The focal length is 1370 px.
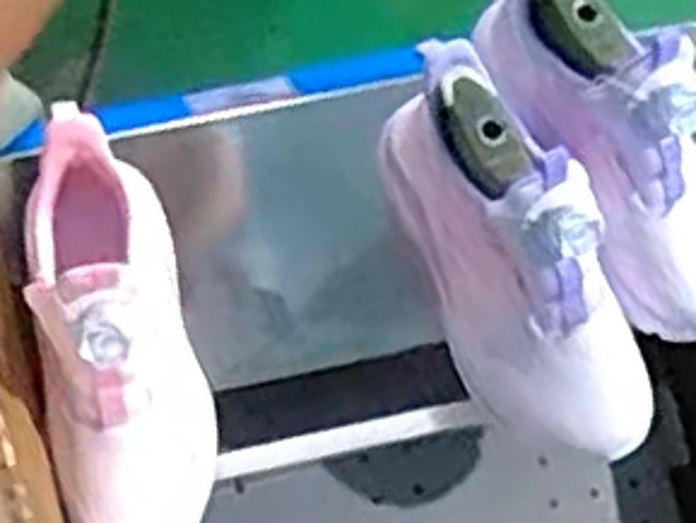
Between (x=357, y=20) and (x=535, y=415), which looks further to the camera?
(x=357, y=20)

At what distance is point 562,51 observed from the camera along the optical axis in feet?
2.38

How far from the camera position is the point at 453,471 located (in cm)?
79.5

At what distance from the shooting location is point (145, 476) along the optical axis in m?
0.68

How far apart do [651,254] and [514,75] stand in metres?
0.12

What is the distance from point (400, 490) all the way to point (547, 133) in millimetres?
221

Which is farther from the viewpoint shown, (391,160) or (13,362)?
(391,160)

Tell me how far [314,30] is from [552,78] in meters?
1.03

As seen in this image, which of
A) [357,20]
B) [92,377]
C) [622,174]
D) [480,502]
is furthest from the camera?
[357,20]

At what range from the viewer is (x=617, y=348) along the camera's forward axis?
732 mm

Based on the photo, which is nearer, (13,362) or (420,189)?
(13,362)

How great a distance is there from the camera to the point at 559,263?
68.1cm

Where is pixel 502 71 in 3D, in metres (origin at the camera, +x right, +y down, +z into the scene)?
(0.083, -0.103, 0.747)

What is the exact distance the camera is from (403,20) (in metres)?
1.73

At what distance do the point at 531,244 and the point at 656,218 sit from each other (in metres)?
0.10

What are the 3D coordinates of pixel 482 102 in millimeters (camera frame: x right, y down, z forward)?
(68, -81, 700)

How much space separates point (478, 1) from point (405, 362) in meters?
1.03

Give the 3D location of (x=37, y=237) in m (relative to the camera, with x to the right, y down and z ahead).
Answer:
(-0.151, -0.012, 0.661)

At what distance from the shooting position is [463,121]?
2.294ft

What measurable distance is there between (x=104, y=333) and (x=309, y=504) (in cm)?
21.4

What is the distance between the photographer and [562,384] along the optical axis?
71.6 centimetres

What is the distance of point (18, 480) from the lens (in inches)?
24.85

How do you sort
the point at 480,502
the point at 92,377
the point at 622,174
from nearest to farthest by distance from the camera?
the point at 92,377 → the point at 622,174 → the point at 480,502
